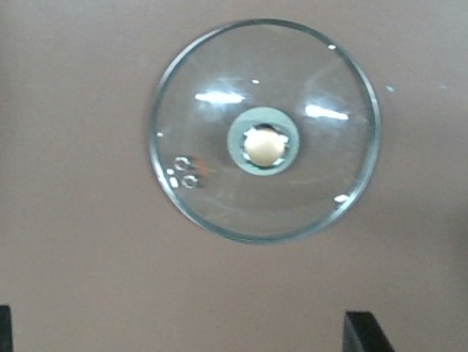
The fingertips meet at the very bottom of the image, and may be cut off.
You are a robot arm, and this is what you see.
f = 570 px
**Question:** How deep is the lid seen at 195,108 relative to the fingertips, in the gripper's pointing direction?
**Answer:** 440 mm

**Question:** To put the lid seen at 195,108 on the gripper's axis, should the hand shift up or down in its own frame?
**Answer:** up

